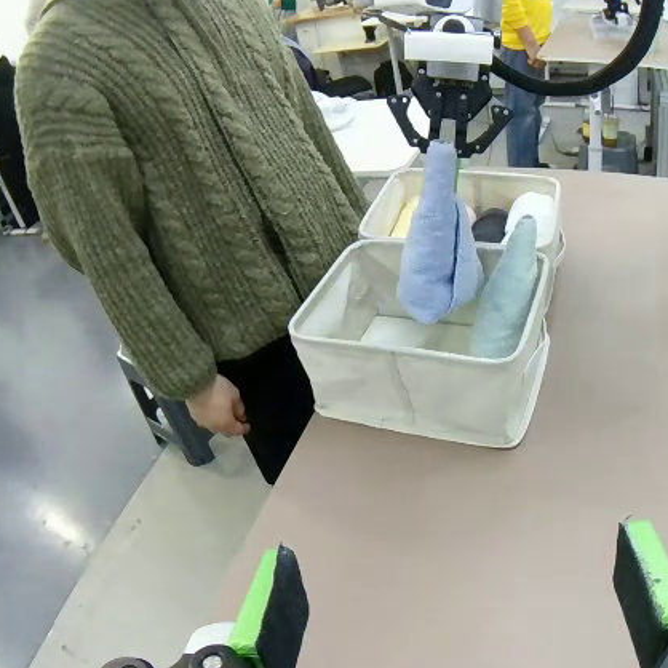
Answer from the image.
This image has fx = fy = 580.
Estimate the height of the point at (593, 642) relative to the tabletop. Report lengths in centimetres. 0.0
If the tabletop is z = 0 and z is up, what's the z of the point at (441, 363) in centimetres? 12.7
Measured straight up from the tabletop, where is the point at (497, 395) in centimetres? 8.8
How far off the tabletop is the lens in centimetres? 54.7
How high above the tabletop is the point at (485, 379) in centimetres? 11.0
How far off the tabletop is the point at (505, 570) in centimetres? 0.0
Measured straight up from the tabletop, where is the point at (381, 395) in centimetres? 6.1
